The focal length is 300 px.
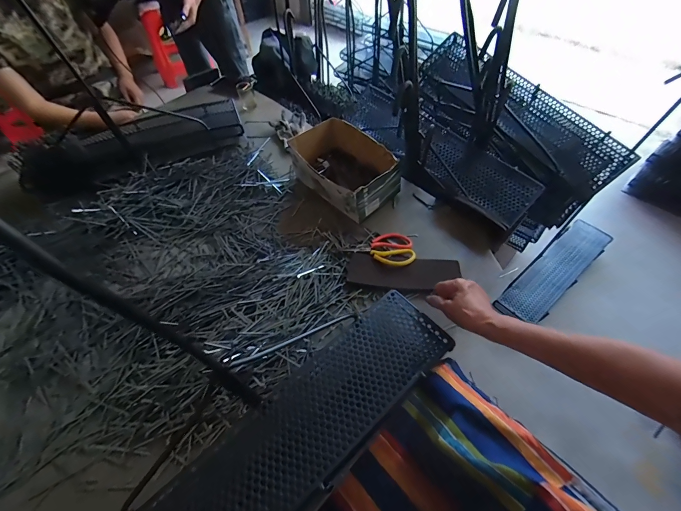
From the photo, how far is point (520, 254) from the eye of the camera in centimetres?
128.0

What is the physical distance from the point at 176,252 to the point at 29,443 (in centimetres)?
43.7

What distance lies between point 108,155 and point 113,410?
76.2 centimetres

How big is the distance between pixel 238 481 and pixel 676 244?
74.74 inches

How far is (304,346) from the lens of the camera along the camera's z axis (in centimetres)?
60.1

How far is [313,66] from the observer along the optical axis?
127.6cm

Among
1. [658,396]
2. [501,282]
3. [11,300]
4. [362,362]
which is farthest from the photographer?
[501,282]

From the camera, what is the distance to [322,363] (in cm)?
51.5

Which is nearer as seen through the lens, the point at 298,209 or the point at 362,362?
the point at 362,362

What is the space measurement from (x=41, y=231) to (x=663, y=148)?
2355 millimetres

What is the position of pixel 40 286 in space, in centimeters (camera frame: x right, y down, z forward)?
(-70.9, 7.3, 70.9)

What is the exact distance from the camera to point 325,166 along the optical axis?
0.92 m

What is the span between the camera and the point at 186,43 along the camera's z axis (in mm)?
1592

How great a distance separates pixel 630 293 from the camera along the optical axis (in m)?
1.49

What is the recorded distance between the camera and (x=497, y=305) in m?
1.16

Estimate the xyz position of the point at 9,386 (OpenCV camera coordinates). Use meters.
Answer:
(-0.647, 0.255, 0.586)

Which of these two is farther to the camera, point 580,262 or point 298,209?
point 580,262

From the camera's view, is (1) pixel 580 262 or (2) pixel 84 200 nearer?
(2) pixel 84 200

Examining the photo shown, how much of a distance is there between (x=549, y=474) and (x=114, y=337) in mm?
824

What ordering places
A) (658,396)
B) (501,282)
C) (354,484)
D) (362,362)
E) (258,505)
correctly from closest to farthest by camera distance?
(658,396) < (258,505) < (362,362) < (354,484) < (501,282)

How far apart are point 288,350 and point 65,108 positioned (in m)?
1.33

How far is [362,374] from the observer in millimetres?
498

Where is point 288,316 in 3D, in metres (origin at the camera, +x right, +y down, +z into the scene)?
(-0.108, 0.128, 0.626)
